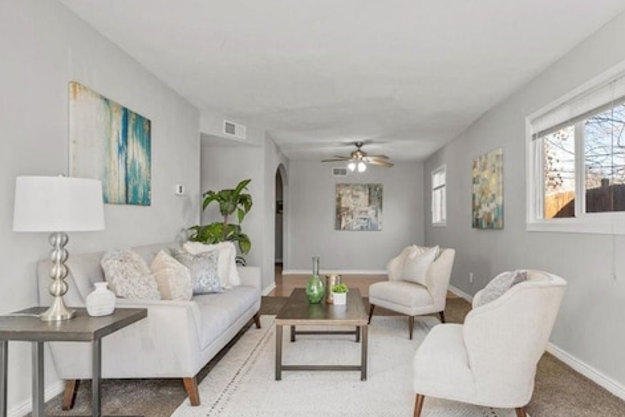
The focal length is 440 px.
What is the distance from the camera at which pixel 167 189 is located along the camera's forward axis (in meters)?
4.52

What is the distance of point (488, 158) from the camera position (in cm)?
500

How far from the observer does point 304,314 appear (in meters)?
3.08

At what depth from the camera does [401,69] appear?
12.4 ft

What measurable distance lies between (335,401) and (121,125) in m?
2.64

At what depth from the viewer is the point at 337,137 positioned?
22.1 feet

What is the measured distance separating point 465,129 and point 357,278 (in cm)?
366

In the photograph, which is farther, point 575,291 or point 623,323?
point 575,291

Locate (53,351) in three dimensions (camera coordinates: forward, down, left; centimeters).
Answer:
(261, 81, 146)

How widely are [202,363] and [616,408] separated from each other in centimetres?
247

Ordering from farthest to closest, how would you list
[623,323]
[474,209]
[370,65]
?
[474,209], [370,65], [623,323]

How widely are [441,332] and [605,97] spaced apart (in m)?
1.98

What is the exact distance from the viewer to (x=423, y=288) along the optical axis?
4.13 metres

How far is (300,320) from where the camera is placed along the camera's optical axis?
2.94 m

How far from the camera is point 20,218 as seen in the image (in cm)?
213

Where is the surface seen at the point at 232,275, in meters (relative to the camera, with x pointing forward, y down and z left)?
(4.13, 0.63, 0.73)

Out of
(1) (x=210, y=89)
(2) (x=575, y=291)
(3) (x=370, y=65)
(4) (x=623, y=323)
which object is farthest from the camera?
(1) (x=210, y=89)

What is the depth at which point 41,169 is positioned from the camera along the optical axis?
2.74 meters

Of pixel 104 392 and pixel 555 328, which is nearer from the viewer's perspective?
pixel 104 392

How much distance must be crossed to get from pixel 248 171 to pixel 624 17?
4771 mm

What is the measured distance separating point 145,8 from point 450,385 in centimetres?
285

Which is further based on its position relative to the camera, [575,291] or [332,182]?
[332,182]

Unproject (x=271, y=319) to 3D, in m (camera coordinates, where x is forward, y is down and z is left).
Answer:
(4.82, 1.22, 0.44)
